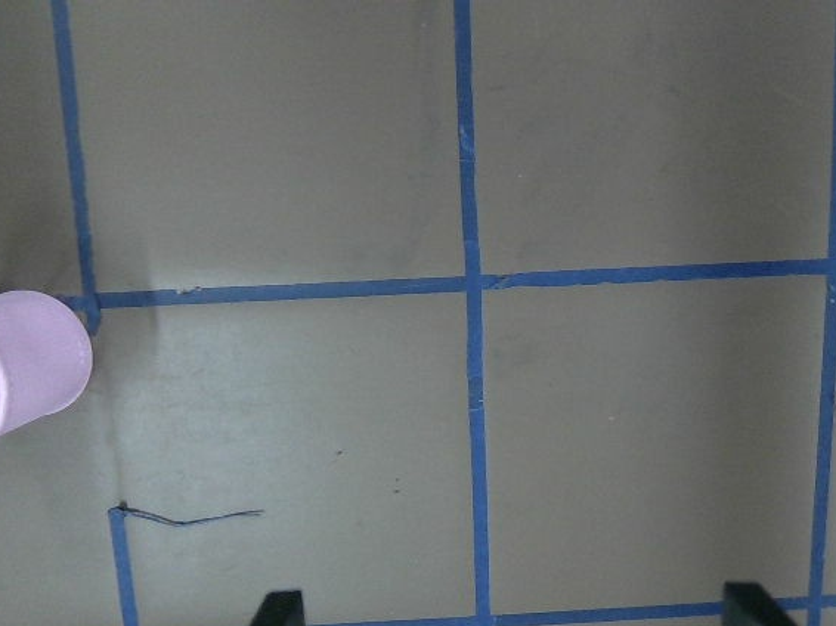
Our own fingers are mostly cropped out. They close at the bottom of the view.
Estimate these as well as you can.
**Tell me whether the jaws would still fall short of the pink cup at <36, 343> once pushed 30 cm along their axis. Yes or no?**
no

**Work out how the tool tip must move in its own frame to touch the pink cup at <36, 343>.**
25.0 cm to the left / 3.9 cm up / 23.0 cm forward

